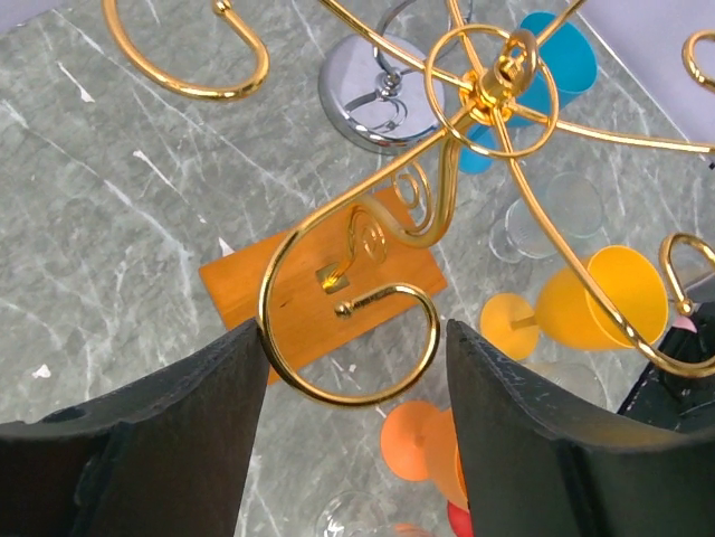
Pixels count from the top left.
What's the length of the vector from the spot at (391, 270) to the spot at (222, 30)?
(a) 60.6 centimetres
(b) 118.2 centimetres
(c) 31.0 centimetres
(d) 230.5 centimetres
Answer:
(c) 31.0 centimetres
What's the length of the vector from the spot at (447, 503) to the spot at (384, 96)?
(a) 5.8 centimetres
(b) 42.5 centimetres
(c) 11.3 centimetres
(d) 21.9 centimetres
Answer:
(b) 42.5 centimetres
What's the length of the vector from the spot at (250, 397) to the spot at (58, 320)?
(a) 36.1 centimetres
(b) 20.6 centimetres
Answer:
(a) 36.1 centimetres
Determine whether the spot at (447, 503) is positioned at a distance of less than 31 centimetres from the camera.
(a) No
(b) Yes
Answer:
(a) No
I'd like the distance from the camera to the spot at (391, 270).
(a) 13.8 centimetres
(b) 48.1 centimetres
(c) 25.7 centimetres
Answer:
(b) 48.1 centimetres
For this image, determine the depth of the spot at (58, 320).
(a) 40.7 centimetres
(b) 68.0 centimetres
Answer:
(a) 40.7 centimetres
